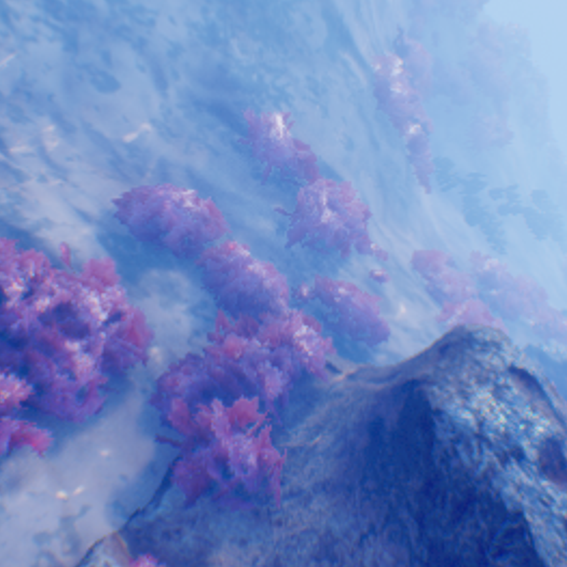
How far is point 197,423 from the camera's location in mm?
7517

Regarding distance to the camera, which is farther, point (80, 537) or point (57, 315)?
point (57, 315)

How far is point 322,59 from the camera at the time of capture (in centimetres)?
1376

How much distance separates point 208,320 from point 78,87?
402cm

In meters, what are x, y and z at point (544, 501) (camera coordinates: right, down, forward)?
(2.13, 1.71, 6.01)

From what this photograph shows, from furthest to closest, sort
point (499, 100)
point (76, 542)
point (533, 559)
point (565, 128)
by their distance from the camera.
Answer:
point (565, 128) → point (499, 100) → point (76, 542) → point (533, 559)

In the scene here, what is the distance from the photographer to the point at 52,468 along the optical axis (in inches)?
266

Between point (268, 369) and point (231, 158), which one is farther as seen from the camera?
point (231, 158)

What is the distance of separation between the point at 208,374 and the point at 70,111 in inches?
176

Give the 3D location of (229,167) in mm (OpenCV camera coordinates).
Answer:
(-911, -2012, 11422)

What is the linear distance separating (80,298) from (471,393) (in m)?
4.16

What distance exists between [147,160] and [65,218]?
80.8 inches

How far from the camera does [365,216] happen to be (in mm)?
12740

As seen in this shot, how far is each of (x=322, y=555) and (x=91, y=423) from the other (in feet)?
8.48

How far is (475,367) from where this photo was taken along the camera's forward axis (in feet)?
23.1

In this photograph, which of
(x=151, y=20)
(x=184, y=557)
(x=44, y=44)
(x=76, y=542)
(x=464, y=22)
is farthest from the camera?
(x=464, y=22)

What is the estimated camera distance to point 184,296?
30.4 ft

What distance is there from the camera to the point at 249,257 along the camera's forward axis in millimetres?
9726

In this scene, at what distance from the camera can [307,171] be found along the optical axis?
12326 millimetres

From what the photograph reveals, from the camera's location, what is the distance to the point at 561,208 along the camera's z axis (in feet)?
120

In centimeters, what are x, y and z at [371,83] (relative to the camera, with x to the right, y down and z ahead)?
(204, -469, 1542)

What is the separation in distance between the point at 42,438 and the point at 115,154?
4.80 metres

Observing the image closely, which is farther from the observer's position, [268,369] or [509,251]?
[509,251]
